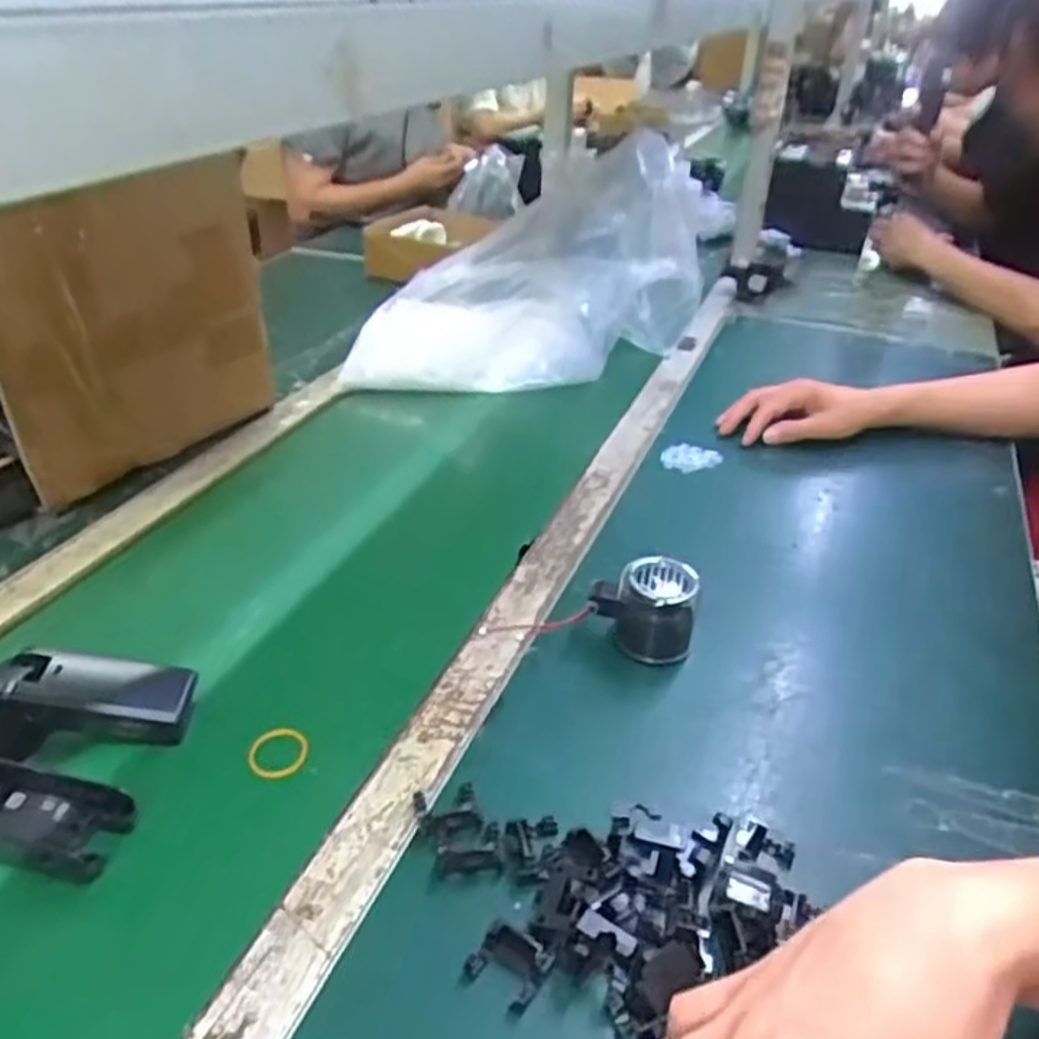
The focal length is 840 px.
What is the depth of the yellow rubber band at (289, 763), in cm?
52.1
